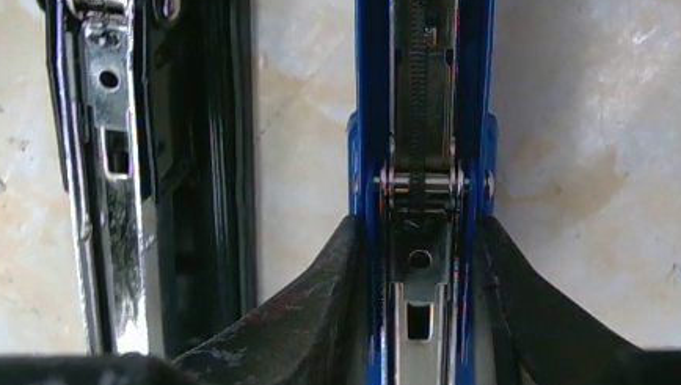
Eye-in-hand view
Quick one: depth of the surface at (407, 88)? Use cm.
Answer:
11.5 cm
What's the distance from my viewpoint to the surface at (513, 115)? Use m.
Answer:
0.152 m
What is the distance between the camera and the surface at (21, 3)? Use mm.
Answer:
168 mm
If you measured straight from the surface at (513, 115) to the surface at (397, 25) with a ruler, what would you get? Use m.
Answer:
0.052 m
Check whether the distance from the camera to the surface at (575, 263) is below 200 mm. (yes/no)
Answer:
Yes
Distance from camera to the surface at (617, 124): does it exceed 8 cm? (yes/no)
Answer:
Yes
